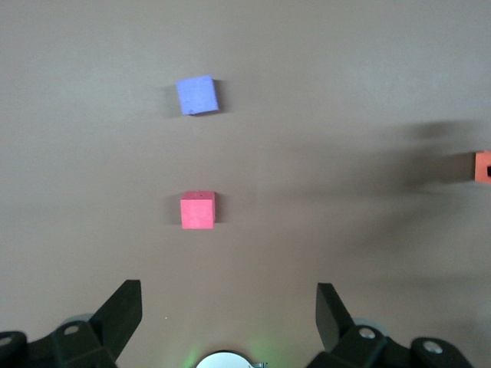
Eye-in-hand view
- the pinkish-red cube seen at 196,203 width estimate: 2.5 inches
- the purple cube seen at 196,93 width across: 2.5 inches
